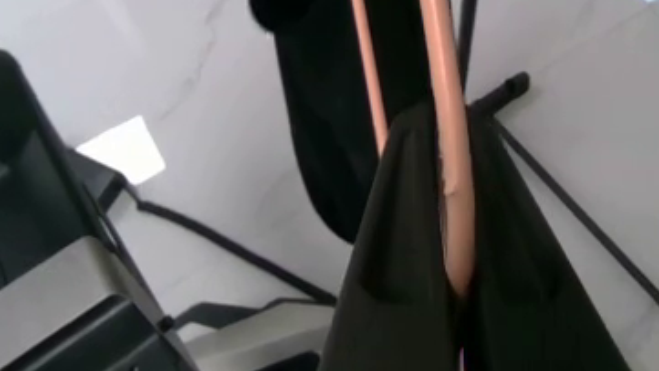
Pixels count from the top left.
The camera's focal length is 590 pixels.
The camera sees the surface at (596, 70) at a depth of 1.26 m.
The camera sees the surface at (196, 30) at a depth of 1.42 m.
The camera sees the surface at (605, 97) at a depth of 1.23 m.
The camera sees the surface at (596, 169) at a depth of 1.17 m.
